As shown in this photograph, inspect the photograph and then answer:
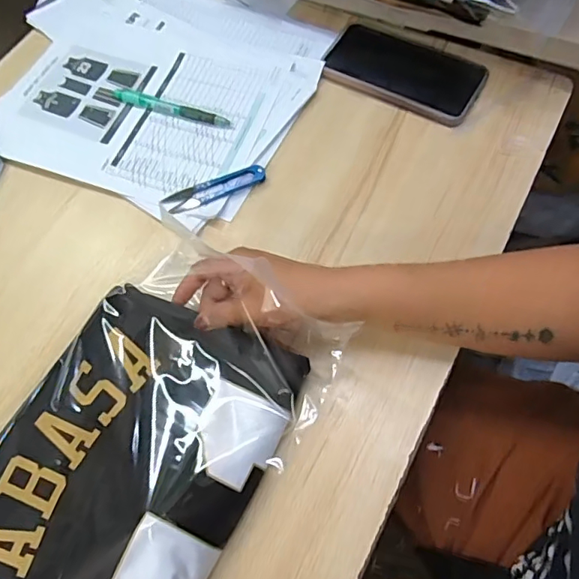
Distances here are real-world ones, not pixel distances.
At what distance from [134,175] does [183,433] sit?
0.886 feet

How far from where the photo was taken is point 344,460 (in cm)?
39.3

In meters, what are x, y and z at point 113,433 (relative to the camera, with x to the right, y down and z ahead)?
(-0.133, 0.109, 0.386)

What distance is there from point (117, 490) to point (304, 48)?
485 millimetres

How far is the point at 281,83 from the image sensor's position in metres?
0.547

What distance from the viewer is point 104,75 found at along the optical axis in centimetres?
57.3

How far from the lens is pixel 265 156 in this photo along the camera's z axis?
514 millimetres

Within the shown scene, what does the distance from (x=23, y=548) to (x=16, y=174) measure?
355mm

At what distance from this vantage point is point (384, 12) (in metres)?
0.563

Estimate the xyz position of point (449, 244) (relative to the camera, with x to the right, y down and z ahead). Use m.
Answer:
(0.148, -0.041, 0.472)

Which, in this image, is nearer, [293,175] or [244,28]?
[293,175]

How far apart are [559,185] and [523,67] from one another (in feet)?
1.160

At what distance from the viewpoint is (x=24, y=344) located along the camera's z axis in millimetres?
454

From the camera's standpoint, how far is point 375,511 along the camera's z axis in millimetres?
376

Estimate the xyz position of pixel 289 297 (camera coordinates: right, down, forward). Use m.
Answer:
(0.000, 0.006, 0.375)

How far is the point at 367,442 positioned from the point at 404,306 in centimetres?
11.1

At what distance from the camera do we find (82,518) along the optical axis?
359 millimetres

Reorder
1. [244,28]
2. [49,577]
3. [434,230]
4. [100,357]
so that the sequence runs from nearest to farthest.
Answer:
[49,577], [100,357], [434,230], [244,28]

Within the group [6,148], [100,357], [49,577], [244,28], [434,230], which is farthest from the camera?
[244,28]

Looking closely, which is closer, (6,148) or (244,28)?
(6,148)

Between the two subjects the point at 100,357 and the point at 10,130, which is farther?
the point at 10,130

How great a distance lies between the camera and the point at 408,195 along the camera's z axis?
1.618 feet

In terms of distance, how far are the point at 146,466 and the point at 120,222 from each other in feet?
0.792
